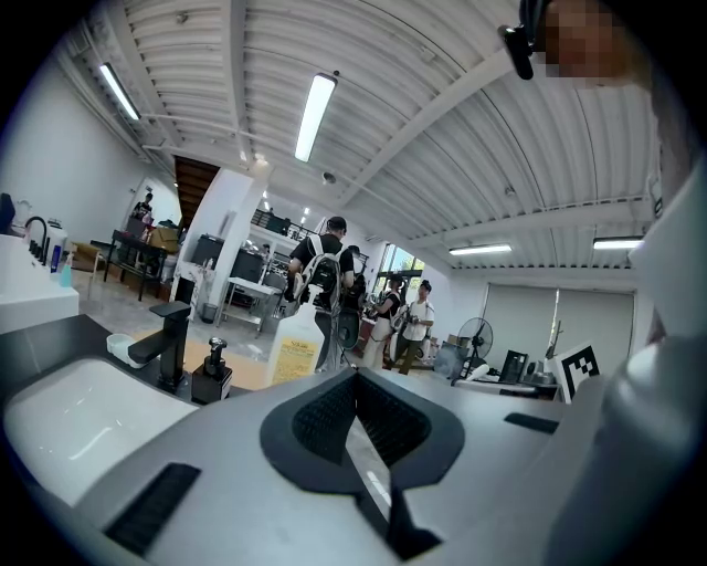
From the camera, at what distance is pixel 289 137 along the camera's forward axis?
1818 millimetres

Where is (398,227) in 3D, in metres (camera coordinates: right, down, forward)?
(0.989, -1.251, 3.494)

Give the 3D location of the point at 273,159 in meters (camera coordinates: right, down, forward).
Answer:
(-1.392, -2.172, 2.351)

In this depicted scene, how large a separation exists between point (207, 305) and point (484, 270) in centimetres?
596.5

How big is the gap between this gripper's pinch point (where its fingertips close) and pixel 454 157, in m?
2.27

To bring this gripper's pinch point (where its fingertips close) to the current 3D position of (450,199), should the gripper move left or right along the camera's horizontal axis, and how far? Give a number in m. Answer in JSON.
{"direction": "right", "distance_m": 1.421}

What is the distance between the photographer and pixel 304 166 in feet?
7.89

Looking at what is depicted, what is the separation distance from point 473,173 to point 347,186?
6.450ft

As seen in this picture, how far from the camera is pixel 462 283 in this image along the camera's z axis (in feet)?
13.87

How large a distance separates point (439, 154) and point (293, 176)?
96.91 inches

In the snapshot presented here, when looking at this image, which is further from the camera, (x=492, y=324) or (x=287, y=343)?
(x=492, y=324)

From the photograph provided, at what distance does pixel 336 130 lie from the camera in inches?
62.69

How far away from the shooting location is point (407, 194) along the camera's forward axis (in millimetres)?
2366

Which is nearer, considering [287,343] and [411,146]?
[287,343]

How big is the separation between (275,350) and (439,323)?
5.06 meters

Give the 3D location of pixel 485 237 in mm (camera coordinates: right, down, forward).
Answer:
(2475, -879, 2586)

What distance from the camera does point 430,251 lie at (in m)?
4.14

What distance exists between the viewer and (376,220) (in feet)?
11.19

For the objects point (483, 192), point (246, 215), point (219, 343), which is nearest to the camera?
point (219, 343)

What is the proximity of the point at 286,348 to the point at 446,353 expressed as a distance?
13.995 feet

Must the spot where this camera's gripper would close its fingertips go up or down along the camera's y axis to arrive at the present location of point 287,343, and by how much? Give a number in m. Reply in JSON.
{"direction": "down", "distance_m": 0.060}

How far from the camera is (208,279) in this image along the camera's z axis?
80.28 inches

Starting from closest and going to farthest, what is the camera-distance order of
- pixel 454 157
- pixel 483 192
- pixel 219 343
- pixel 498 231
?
pixel 219 343
pixel 454 157
pixel 483 192
pixel 498 231

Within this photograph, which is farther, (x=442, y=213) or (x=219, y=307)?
(x=442, y=213)

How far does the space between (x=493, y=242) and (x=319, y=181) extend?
11.454ft

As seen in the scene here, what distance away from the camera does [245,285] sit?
7.653 ft

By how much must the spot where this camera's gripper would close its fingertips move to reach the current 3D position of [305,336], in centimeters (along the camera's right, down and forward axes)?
(-10.1, 5.0, 20.1)
